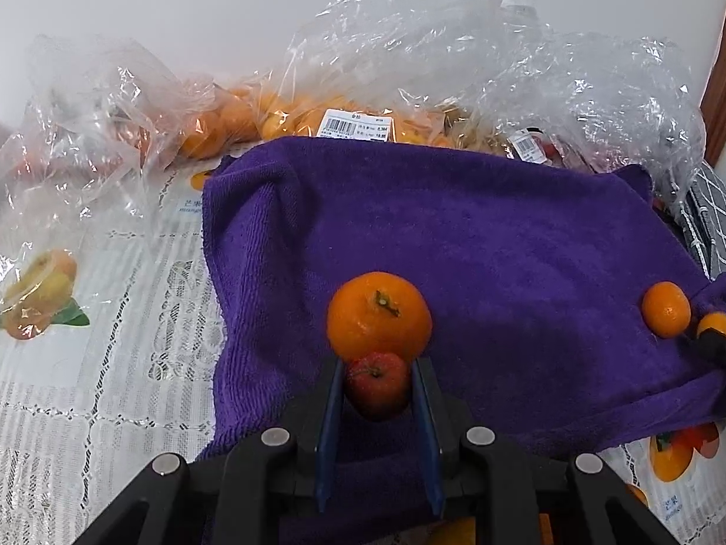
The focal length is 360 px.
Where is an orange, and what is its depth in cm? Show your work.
Position in the image: (376, 313)
Edges: (327, 315), (431, 318)
Span in the image = √((431 - 327)² + (318 - 315)²) = 104 px
Real span ≈ 4.1 cm
Distance from the camera = focal length × real span / span in the image = 360 × 4.1 / 104 = 14.2 cm
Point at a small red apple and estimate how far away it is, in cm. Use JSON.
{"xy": [376, 378], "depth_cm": 10.5}
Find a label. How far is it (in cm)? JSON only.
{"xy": [340, 124], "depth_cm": 27.5}
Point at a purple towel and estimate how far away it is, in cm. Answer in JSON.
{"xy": [533, 267], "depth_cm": 22.1}
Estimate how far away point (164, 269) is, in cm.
17.6
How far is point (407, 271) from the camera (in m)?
0.200
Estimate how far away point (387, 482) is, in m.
0.094
